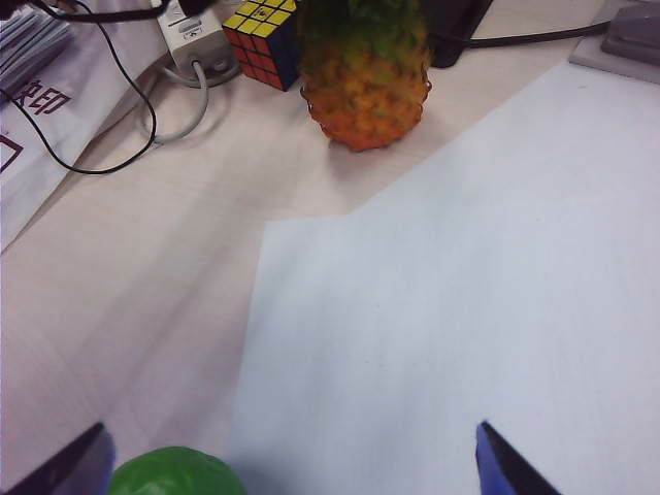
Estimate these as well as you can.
Question: Answer this for the image: the spot at pixel [398, 392] closer to the camera than the spot at pixel [188, 336]? (Y/N)
Answer: Y

Question: Tell which is farther away: the spot at pixel [554, 38] or the spot at pixel [383, 34].
Answer: The spot at pixel [554, 38]

Question: Now find how far the spot at pixel [398, 392] is from the spot at pixel [188, 336]. Spell it out.
Answer: Sixteen centimetres

Question: I want to know how far the spot at pixel [494, 20] is from the camera. Spell it out.
Answer: Forty-four centimetres

